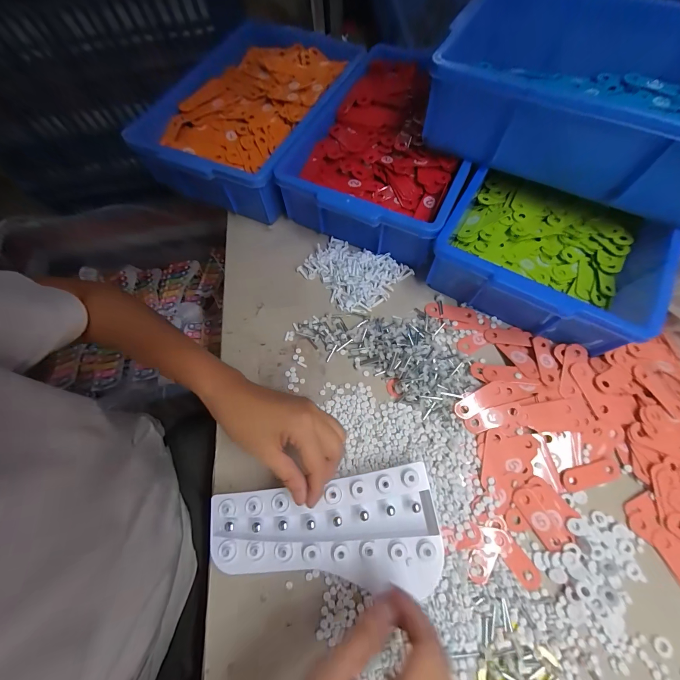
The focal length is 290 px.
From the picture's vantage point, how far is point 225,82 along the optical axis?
1.594 feet

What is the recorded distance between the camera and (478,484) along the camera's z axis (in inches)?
12.89

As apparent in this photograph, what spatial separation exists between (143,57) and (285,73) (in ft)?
1.454

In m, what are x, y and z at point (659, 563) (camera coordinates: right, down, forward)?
(0.327, 0.229, 0.300)

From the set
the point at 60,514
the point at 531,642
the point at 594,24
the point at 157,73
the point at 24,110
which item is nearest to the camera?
the point at 60,514

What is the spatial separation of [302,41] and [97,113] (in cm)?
63.3

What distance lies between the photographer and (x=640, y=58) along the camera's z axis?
0.397m

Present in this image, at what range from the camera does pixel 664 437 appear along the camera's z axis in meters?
0.329

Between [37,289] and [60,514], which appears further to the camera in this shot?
[37,289]

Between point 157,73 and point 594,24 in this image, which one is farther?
point 157,73

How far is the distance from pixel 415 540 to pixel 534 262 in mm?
384

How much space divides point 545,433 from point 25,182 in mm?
1457

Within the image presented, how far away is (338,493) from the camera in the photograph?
0.987ft

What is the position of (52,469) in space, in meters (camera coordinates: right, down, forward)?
(-0.234, 0.105, 0.238)

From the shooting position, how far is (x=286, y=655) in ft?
0.920

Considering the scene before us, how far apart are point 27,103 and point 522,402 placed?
127.6 cm

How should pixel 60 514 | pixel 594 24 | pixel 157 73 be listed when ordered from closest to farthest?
pixel 60 514, pixel 594 24, pixel 157 73

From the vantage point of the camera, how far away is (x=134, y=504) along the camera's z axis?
31.0 cm

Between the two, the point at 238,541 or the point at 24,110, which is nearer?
the point at 238,541

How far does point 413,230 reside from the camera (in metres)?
0.366

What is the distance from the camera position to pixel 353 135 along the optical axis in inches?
17.81

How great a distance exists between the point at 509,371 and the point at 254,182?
411mm

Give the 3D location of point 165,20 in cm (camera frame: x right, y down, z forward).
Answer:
(-35.0, -64.2, 58.7)
